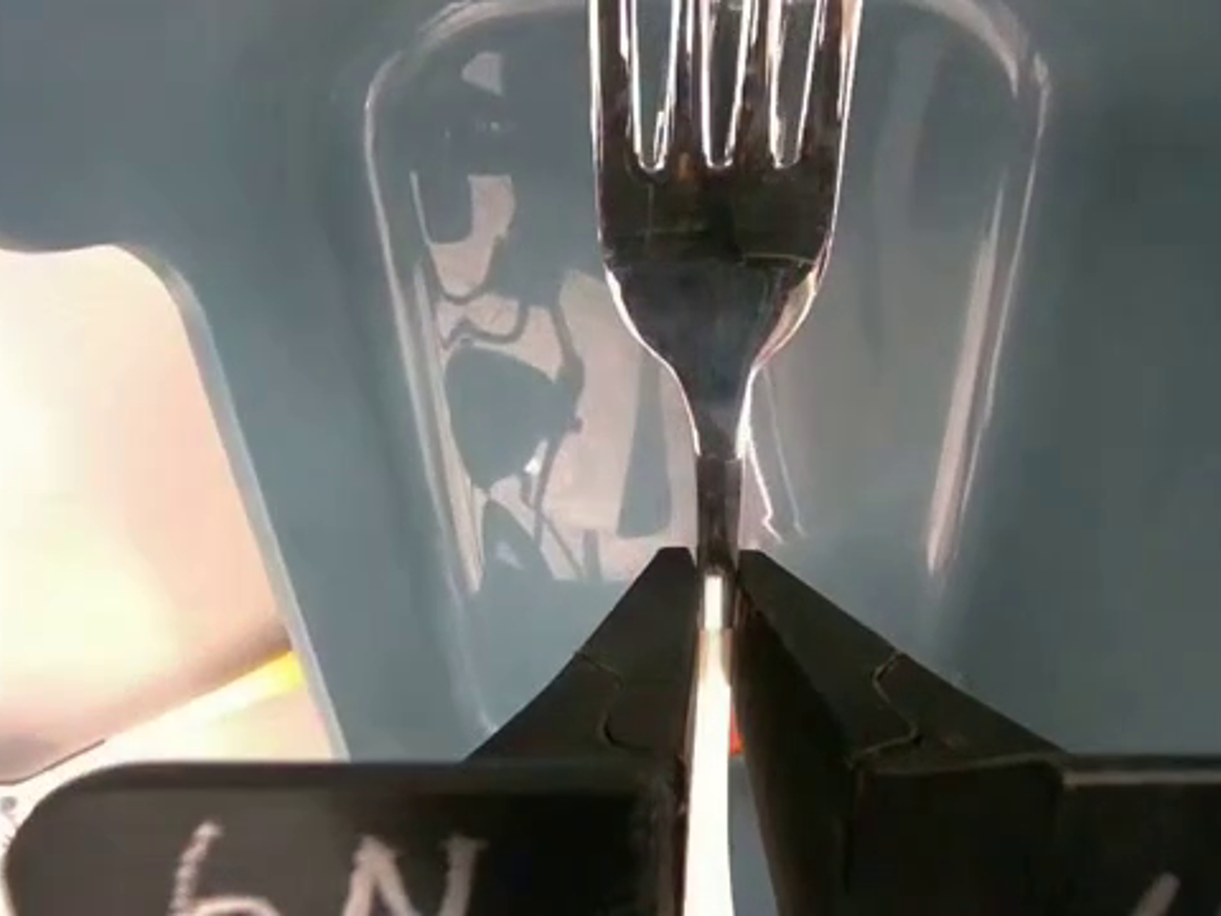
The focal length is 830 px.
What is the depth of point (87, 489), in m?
0.17
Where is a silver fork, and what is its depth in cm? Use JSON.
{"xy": [718, 212], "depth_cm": 9.1}
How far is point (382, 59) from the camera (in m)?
0.14
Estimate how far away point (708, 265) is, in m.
0.09
